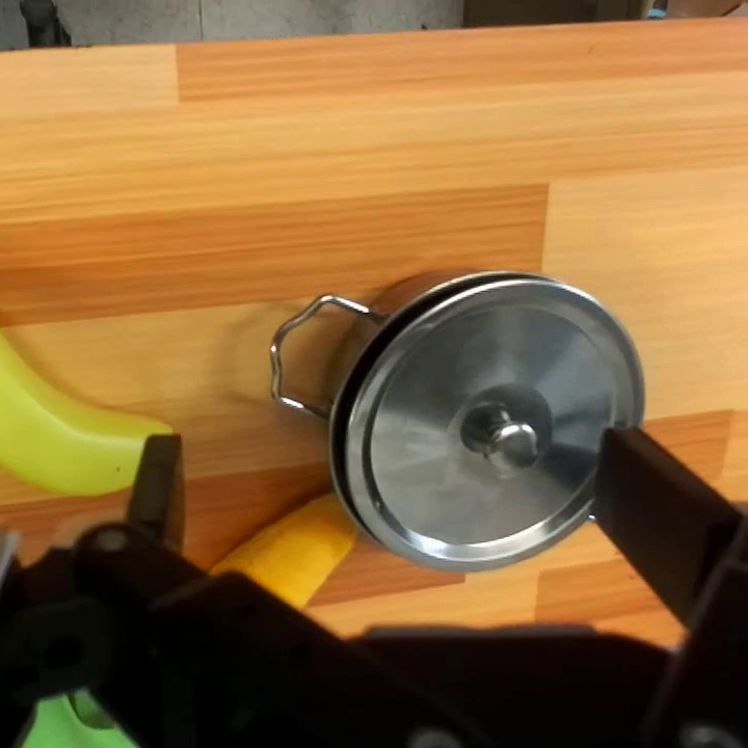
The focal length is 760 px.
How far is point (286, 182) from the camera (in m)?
0.229
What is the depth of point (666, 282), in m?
0.265
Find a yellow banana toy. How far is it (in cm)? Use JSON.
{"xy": [62, 443], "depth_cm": 21.9}
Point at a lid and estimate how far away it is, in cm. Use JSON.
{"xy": [497, 385], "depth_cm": 23.0}
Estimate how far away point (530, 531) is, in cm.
24.8
